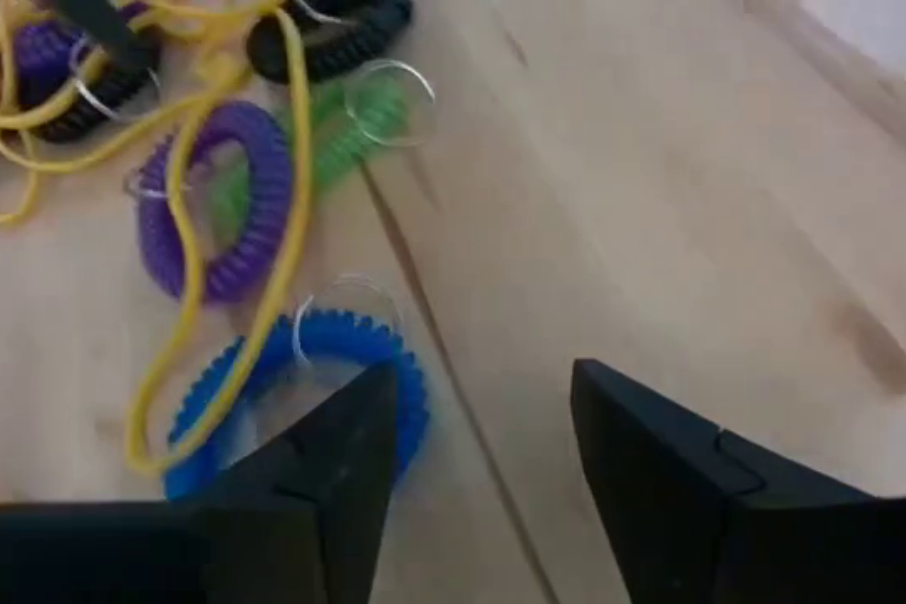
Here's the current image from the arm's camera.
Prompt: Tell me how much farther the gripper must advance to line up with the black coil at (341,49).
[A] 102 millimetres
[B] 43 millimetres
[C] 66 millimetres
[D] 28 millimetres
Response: [C]

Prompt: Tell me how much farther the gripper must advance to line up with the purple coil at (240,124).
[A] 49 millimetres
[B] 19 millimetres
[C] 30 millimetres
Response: [A]

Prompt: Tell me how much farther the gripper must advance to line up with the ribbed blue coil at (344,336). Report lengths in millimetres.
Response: 13 millimetres

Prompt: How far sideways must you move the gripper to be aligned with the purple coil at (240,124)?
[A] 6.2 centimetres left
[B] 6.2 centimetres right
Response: [A]

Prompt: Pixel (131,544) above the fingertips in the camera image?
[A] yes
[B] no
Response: [B]

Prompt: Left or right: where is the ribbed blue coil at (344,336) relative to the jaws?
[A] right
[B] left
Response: [B]

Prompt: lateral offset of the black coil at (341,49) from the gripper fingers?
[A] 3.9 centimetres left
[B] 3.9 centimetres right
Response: [A]

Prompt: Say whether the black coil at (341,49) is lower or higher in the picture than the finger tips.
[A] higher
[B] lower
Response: [A]

